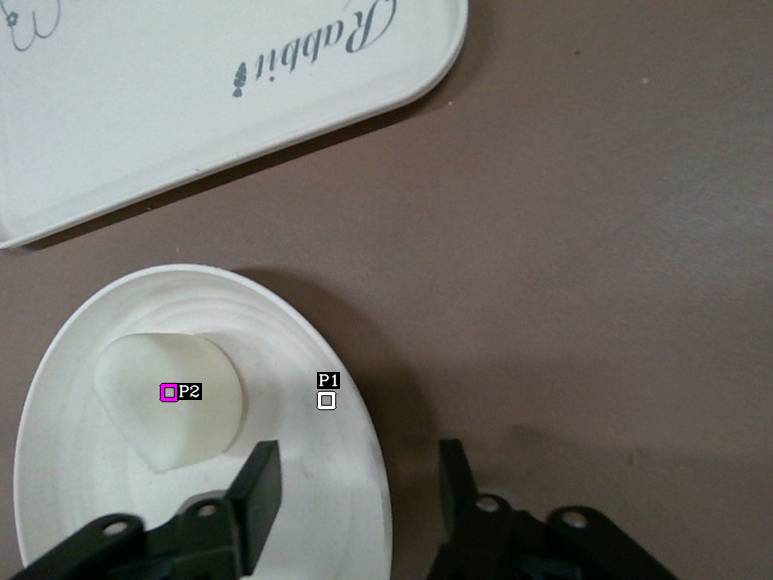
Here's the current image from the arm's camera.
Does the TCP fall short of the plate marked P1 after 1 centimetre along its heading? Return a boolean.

True

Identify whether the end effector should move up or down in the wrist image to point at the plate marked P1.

up

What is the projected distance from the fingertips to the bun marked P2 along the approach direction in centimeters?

1.2

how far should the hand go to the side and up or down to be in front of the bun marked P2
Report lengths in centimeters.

left by 7.0 and up by 2.2

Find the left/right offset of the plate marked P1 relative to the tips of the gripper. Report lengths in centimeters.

left by 1.4

